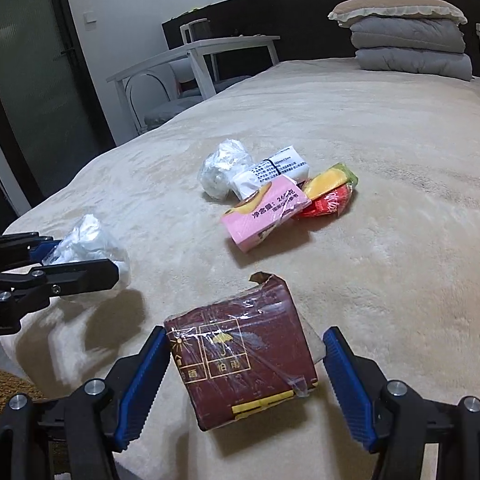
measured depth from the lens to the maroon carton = 10 cm
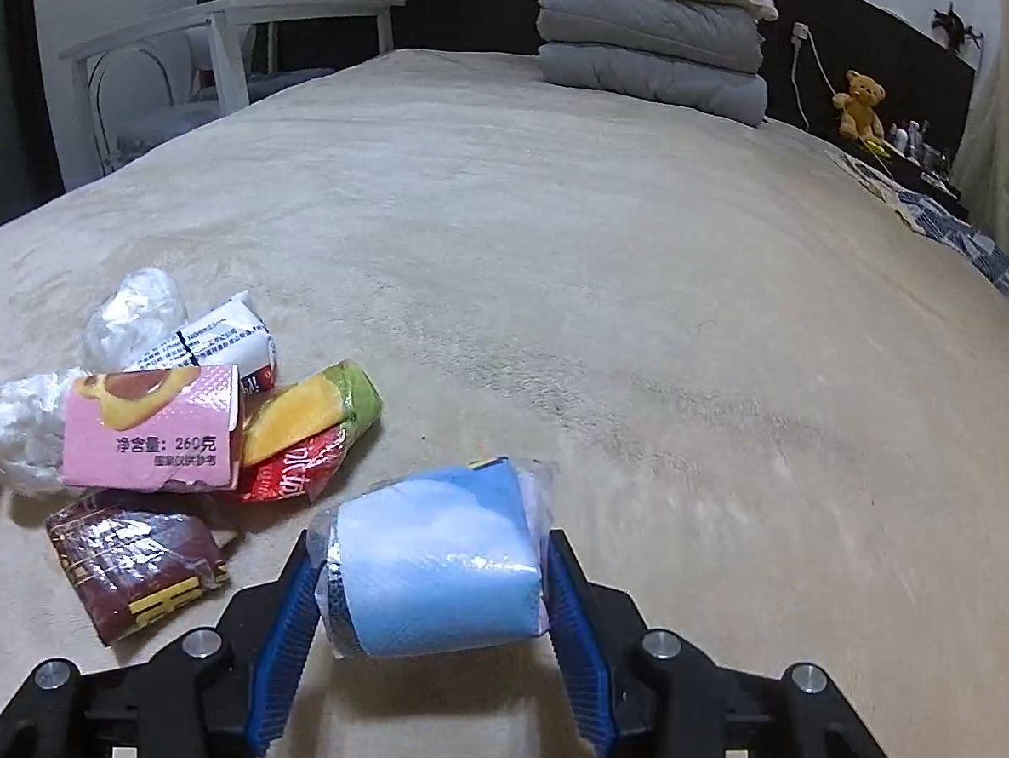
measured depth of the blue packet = 9 cm
